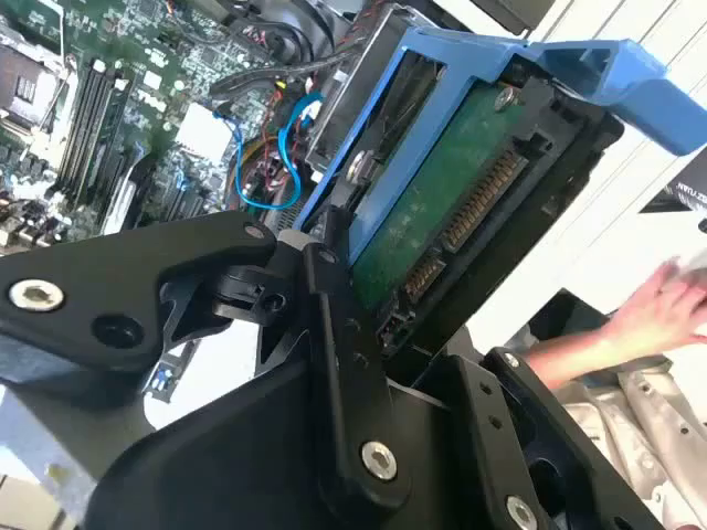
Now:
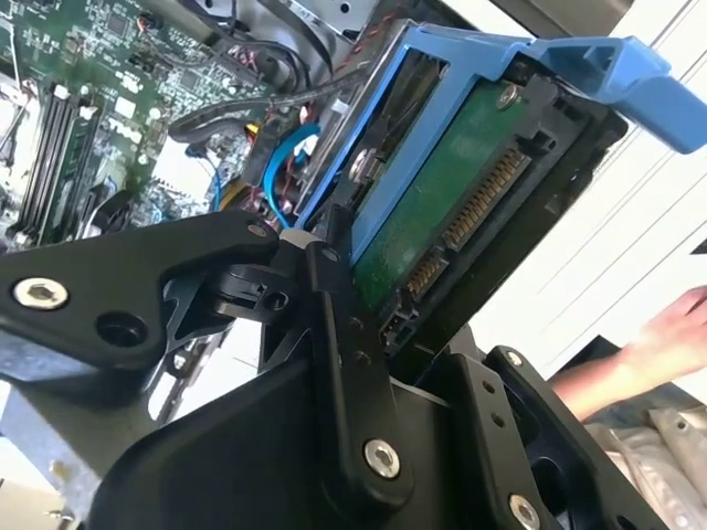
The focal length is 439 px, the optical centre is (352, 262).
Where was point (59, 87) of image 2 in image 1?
[98, 62]
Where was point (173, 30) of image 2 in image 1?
[196, 12]
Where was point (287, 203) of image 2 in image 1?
[295, 162]
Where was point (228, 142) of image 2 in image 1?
[241, 111]
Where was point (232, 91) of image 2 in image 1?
[246, 65]
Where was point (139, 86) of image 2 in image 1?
[165, 61]
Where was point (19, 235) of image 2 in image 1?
[57, 195]
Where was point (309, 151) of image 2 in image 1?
[314, 116]
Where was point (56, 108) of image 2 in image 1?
[93, 81]
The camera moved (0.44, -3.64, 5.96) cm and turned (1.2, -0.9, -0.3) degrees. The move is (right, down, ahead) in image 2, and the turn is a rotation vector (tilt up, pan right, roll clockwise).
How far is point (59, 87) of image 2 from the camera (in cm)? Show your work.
Same point in image 1: (98, 62)
Lens distortion: small
Without the rotation = (98, 62) rotated by (-1.2, 0.9, 0.3) degrees = (110, 73)
Parallax in x = 110 - 59 = 51 px
Pixels from centre = 110 - 352 = -242 px
Depth = (focal length * move right - pixels from centre * move ahead) / parallax = (439 * 0.44 - (-242) * 5.96) / 51 = (193.16 - (-1442.32)) / 51 = 1635.48 / 51 = 32.1 cm
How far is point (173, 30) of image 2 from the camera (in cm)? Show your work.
Same point in image 1: (196, 12)
Lens distortion: small
Without the rotation = (196, 12) rotated by (-1.2, 0.9, 0.3) degrees = (207, 25)
Parallax in x = 207 - 173 = 34 px
Pixels from centre = 207 - 352 = -145 px
Depth = (focal length * move right - pixels from centre * move ahead) / parallax = (439 * 0.44 - (-145) * 5.96) / 34 = (193.16 - (-864.2)) / 34 = 1057.36 / 34 = 31.1 cm
